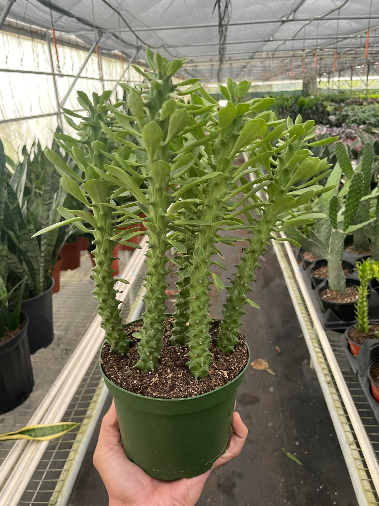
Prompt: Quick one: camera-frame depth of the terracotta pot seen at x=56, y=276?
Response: 1.59 m

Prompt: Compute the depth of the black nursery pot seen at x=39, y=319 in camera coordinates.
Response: 1.30 m

